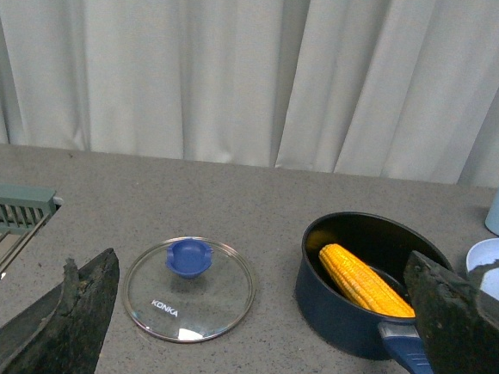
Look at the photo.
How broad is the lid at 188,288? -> 16.9 cm.
